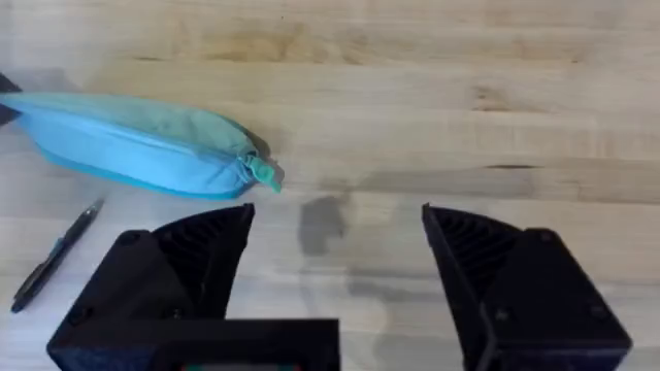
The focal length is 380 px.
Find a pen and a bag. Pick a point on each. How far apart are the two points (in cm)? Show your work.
Pen: at (55, 256), depth ≈ 39.7 cm
Bag: at (135, 145), depth ≈ 32.0 cm
Offset in the image plane ≈ 16.7 cm
Depth offset = 39.7 − 32.0 = 7.7 cm
Distance = √(offset in the image plane² + depth offset²) = √(16.7² + 7.7²) = 18.4 cm
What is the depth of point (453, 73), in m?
0.401
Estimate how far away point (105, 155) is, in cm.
34.5
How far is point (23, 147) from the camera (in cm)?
41.3
